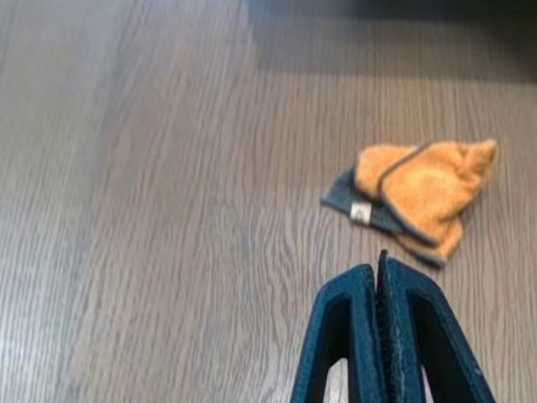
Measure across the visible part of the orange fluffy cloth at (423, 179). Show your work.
Actual size ≈ 12.0 cm
Edges: (369, 147), (466, 205)
Size in the image = √((466 − 369)² + (205 − 147)²) = 113 px
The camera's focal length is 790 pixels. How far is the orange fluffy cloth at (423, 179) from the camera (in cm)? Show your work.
Depth = focal length × actual size / size in the image = 790 × 12.0 / 113 = 83.9 cm
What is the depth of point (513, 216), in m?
0.839
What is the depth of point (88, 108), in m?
0.876
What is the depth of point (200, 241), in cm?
80.8
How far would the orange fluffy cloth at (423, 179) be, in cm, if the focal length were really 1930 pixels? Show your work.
Depth = focal length × actual size / size in the image = 1930 × 12.0 / 113 = 205.0 cm
